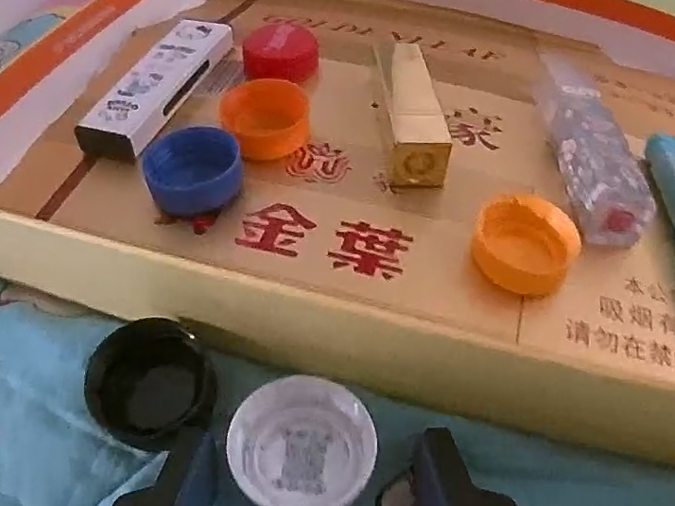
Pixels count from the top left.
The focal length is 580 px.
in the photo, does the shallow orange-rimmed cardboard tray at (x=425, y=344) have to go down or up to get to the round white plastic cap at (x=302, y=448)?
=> Down.
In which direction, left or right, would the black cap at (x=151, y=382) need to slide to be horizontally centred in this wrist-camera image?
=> Right.
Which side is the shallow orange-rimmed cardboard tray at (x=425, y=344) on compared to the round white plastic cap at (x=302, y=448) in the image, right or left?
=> Right.
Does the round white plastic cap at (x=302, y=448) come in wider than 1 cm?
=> Yes.
